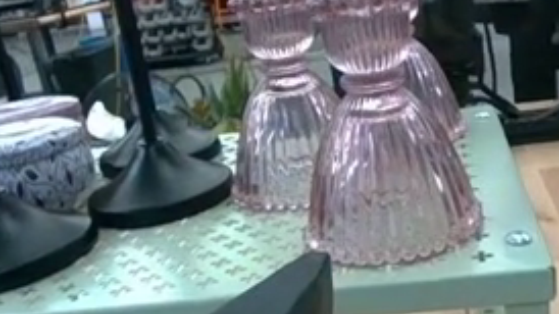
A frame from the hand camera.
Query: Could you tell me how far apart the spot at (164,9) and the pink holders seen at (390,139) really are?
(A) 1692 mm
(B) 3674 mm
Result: B
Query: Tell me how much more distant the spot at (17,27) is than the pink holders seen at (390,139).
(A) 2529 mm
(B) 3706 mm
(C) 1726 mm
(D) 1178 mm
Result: B
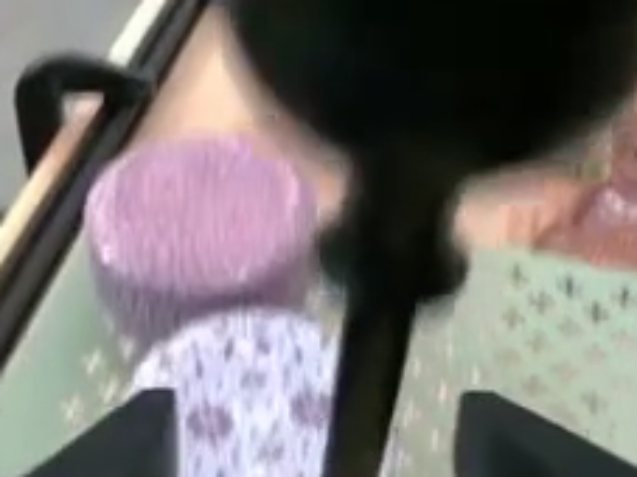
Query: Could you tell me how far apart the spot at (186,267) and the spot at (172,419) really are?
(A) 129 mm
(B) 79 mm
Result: A
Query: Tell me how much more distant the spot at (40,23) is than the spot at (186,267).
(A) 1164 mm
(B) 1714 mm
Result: B
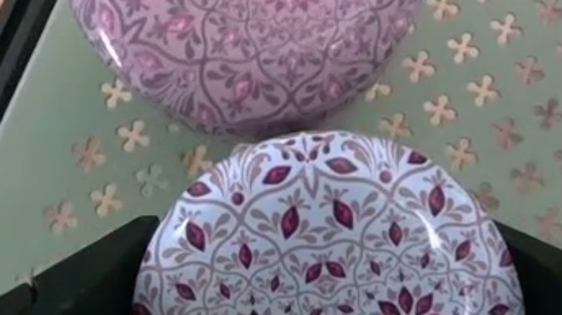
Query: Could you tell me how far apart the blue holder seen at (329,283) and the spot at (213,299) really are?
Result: 17 mm
